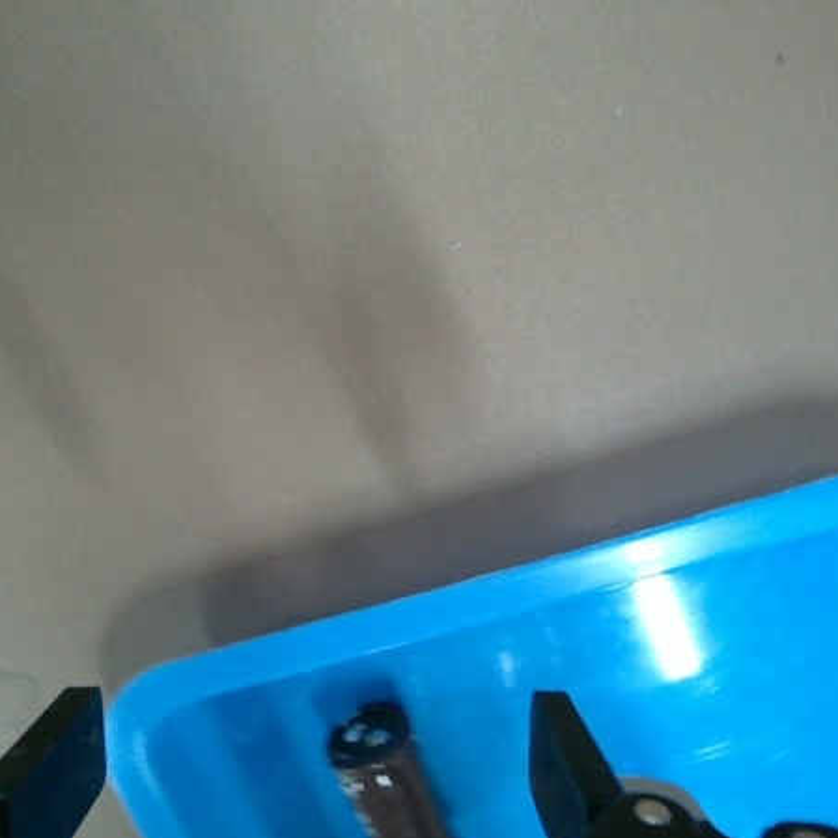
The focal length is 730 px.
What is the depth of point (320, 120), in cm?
18.8
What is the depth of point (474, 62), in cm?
18.2
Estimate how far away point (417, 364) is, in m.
0.209
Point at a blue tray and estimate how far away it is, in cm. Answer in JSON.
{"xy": [753, 652], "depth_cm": 23.3}
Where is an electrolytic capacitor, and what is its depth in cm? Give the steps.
Location: (370, 747)
Edges: (361, 817), (431, 790)
Span in pixels = √((431 - 361)² + (817 - 790)²) = 75 px
Physical span ≈ 2.4 cm
Distance from the camera = focal length × physical span / span in pixels = 730 × 2.4 / 75 = 23.4 cm
